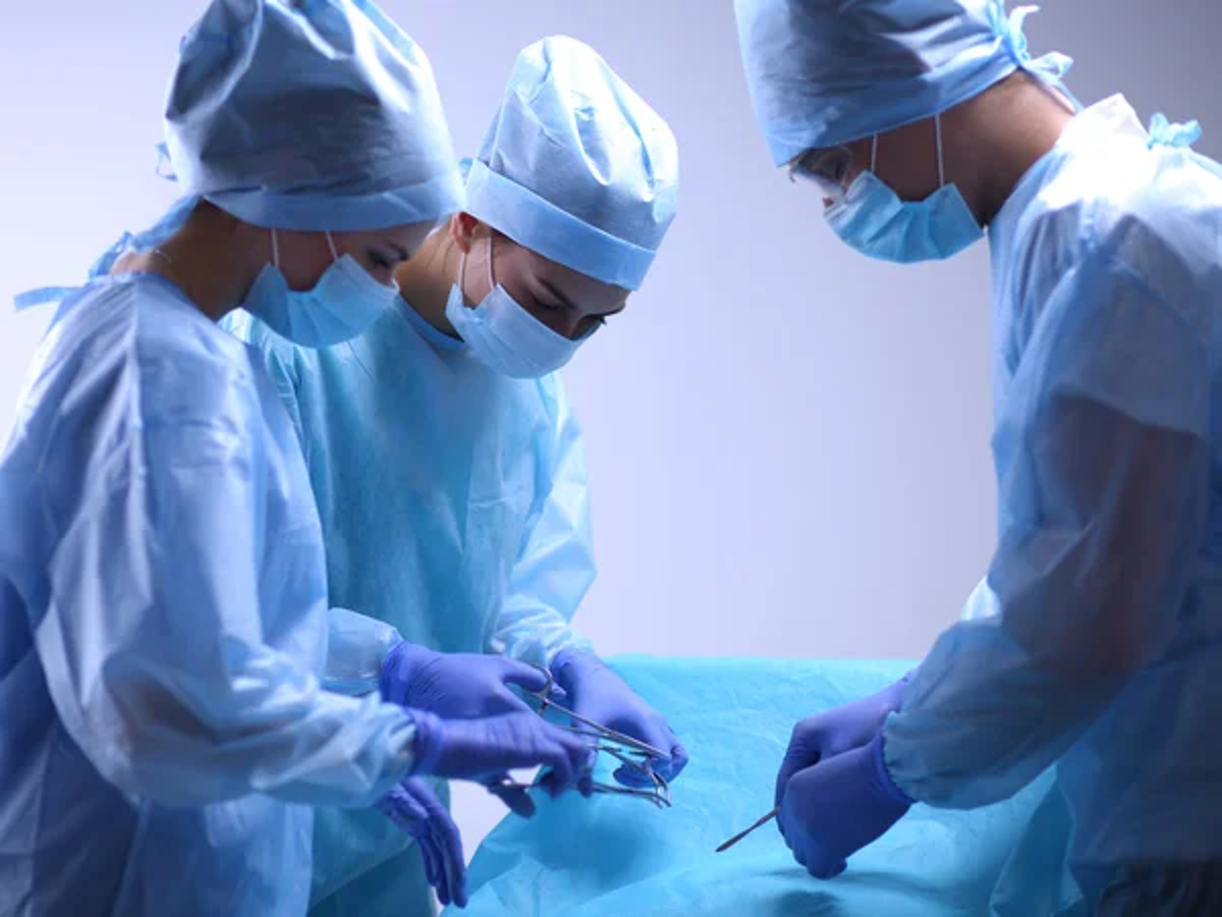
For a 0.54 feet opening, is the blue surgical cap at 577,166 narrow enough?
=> no
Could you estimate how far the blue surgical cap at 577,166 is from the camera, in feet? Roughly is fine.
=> 7 feet
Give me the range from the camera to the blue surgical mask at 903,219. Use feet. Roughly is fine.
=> 6 feet
